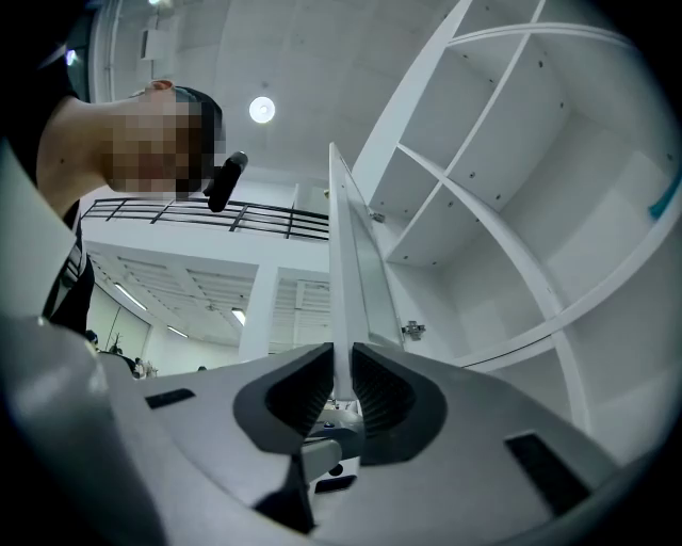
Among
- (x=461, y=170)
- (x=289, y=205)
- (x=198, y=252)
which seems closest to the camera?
(x=461, y=170)

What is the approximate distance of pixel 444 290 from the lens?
0.48 meters

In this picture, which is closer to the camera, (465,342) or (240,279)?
(465,342)

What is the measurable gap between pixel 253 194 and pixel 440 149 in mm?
3695

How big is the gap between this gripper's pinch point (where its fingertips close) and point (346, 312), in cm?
2.7

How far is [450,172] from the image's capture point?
0.836ft

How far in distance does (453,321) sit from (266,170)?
4195mm

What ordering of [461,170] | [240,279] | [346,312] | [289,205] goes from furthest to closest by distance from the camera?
[289,205]
[240,279]
[461,170]
[346,312]

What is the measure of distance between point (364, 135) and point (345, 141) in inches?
16.11

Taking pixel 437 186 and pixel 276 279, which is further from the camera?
pixel 276 279

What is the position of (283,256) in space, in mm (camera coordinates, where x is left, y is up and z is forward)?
(699, 145, 1877)

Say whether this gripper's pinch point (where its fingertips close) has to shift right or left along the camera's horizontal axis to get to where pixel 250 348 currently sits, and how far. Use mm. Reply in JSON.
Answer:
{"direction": "left", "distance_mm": 773}

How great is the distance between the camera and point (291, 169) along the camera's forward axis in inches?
127.03

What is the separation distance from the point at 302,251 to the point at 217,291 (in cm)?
219.6

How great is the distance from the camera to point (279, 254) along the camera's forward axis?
6.148ft

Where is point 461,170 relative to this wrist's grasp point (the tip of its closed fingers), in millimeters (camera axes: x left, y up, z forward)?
(-247, 250, 141)

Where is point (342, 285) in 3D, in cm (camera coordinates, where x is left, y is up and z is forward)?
(-0.1, -1.4, 13.2)

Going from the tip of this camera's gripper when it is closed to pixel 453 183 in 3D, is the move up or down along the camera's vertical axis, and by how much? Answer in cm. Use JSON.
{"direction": "up", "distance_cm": 21.7}

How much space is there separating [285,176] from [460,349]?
416.3cm

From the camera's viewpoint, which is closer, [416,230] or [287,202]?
[416,230]

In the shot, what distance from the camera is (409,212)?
0.70m

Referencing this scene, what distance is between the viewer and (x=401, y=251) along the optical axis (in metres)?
0.45

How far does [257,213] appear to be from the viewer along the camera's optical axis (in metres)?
2.56

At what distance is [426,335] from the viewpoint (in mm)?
362

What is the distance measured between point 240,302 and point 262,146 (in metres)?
3.36

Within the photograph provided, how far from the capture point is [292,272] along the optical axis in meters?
1.87

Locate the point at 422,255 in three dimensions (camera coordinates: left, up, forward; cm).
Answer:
(-25.0, 4.1, 46.9)
